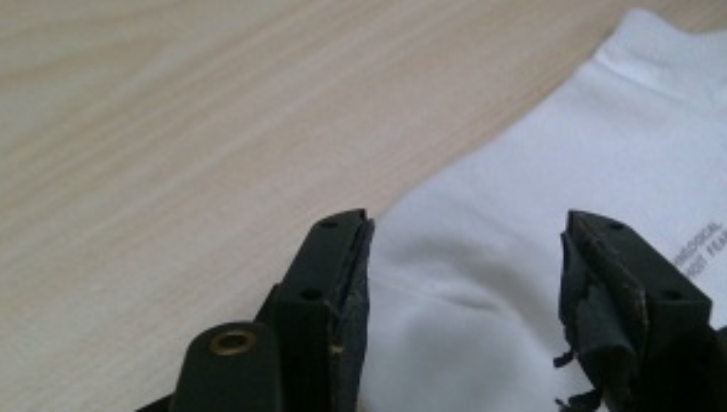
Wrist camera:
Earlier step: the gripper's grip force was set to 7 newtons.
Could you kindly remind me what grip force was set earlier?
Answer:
7 newtons.
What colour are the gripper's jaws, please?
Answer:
Black.
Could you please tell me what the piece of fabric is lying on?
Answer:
The fabric is lying on a light wood-grain surface.
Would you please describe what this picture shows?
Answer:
Two black gripper jaws are held open over a piece of white fabric with some printed text, which lies on a light wood-grain surface.
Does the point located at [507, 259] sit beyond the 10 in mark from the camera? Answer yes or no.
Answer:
No
